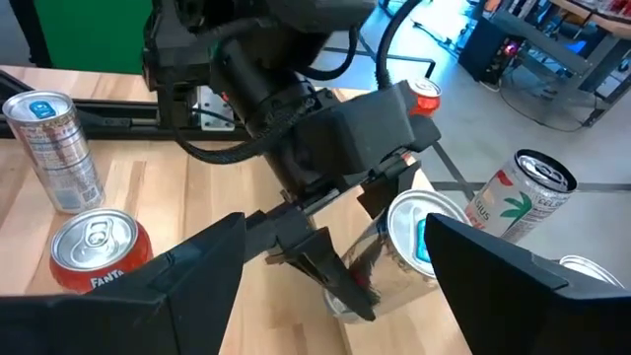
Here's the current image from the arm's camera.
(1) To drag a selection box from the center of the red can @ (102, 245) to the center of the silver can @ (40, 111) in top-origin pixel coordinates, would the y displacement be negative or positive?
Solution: negative
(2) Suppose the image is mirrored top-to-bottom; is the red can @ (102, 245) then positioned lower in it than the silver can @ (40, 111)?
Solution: no
